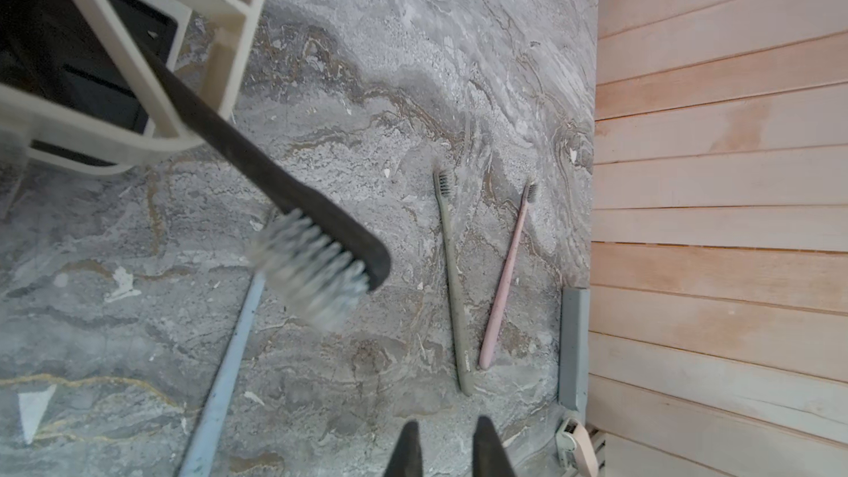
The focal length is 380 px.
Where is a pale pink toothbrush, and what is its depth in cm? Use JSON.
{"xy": [532, 186], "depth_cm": 40.8}
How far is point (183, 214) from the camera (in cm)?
18.0
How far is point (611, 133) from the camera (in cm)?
60.1
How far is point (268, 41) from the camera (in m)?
0.21
